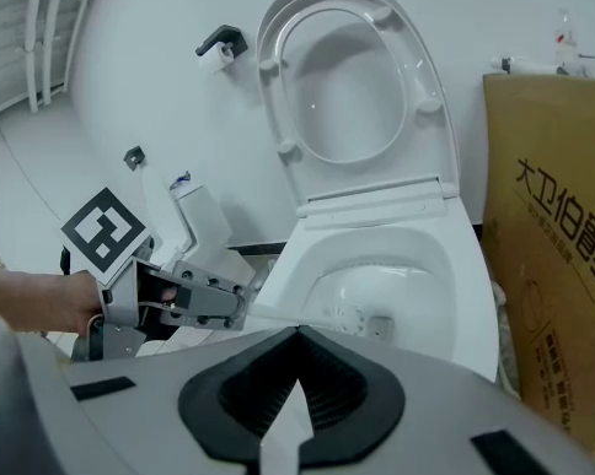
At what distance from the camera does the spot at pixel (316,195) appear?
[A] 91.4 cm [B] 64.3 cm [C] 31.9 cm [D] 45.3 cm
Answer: [D] 45.3 cm
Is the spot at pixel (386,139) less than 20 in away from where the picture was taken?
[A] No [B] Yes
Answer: [B] Yes
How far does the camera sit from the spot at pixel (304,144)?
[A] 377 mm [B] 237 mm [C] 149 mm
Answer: [A] 377 mm
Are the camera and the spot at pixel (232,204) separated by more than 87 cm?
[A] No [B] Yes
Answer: [B] Yes
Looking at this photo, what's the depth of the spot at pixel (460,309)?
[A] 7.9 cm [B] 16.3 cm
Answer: [B] 16.3 cm
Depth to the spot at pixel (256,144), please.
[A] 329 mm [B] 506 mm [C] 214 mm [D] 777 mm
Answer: [D] 777 mm
